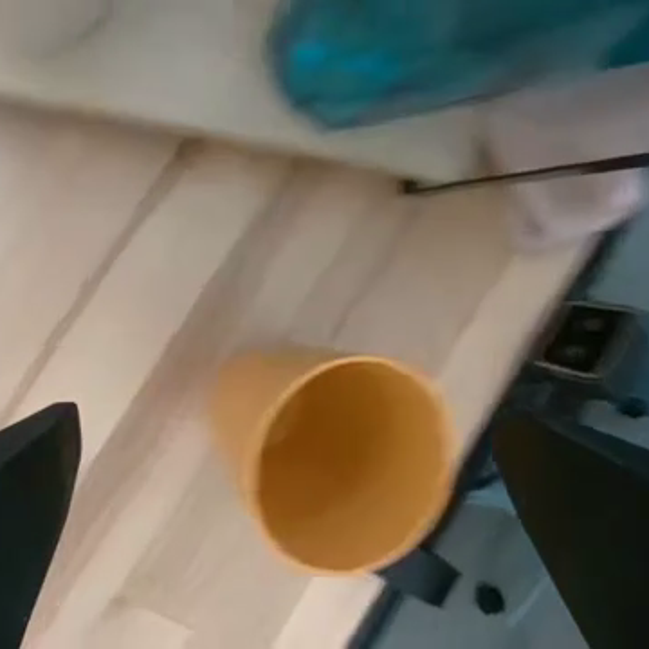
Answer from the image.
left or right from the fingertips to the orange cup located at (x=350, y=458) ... Right.
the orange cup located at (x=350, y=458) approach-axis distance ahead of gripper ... 12.6 cm.
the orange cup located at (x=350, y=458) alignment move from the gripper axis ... Right by 3.9 cm, down by 8.5 cm.
